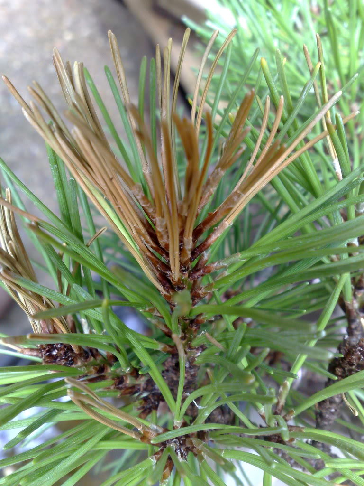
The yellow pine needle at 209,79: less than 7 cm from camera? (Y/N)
N
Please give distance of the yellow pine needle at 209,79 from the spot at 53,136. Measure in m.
Roughly 0.040 m.
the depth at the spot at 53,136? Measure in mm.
93 mm from the camera.
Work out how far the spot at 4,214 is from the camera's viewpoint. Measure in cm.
Depth: 10.8 cm.
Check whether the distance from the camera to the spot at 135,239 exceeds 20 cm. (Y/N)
N
